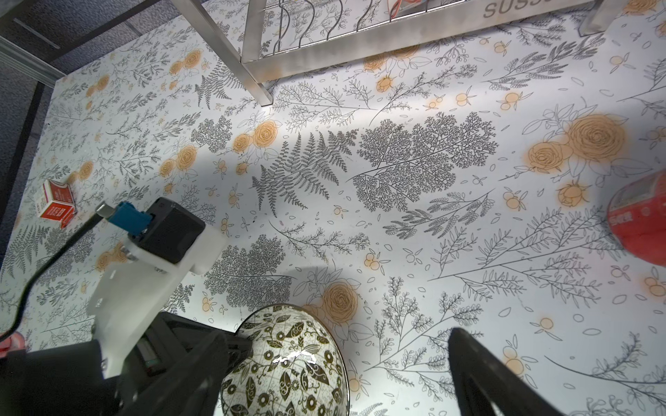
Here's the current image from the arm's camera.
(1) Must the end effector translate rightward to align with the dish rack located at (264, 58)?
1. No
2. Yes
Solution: 1
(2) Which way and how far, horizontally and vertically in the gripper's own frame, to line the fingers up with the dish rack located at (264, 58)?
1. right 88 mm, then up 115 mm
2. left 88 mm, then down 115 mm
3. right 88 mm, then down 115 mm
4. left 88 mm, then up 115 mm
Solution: 4
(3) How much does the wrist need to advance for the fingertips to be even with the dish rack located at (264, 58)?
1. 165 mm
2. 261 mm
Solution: 2
